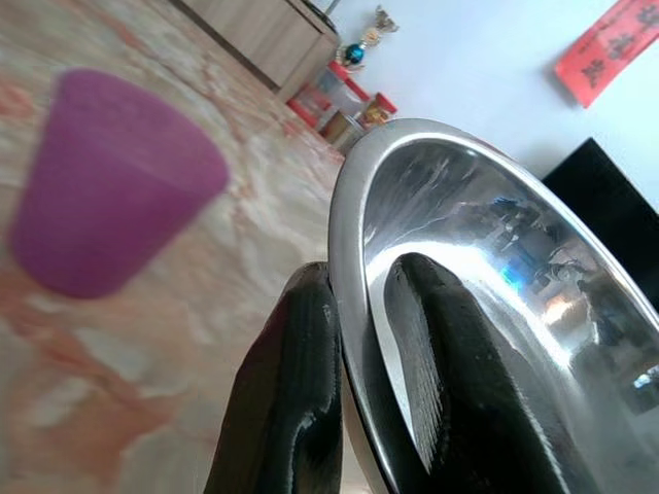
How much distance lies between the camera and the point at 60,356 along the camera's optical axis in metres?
0.158

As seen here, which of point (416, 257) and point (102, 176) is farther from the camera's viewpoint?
point (102, 176)

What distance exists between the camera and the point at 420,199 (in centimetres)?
15.8

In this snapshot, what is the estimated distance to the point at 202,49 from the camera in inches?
26.17

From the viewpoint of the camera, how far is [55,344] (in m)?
0.160

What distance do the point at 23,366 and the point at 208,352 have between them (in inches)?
3.15

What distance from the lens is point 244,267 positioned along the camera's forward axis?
0.961 ft

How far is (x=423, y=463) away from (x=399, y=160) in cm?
9.2

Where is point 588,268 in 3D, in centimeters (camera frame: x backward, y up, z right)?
(-18.1, -0.8, 11.0)

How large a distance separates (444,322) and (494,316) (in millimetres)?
128

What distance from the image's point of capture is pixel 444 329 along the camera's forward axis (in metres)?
0.068

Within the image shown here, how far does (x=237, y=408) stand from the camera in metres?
0.063

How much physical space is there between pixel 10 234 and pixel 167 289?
7.3 centimetres

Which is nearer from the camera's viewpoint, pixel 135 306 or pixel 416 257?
pixel 416 257

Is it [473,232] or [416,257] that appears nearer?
[416,257]

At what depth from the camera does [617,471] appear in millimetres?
161

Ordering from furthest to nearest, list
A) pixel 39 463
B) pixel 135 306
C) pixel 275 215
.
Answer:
pixel 275 215, pixel 135 306, pixel 39 463

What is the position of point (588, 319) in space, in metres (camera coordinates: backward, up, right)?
(-0.185, -0.031, 0.112)

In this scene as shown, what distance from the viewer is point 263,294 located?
0.932 ft

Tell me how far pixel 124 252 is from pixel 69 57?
0.260m

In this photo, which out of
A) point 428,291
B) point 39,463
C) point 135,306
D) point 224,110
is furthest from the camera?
point 224,110

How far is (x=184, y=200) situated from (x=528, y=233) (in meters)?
0.143

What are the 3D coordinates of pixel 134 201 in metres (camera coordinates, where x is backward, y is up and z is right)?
(-0.146, 0.016, -0.070)
